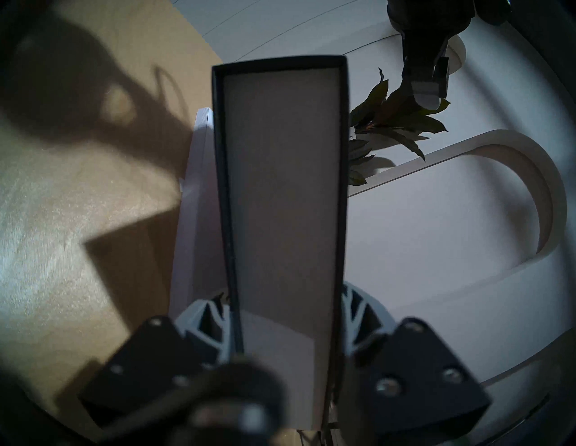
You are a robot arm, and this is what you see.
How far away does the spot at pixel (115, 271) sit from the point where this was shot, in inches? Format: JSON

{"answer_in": 4}

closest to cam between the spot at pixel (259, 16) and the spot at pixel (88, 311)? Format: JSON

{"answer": "spot at pixel (88, 311)"}

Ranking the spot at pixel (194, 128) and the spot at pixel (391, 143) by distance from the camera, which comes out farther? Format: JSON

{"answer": "spot at pixel (391, 143)"}

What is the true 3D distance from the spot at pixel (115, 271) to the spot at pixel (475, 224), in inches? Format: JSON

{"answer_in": 65}

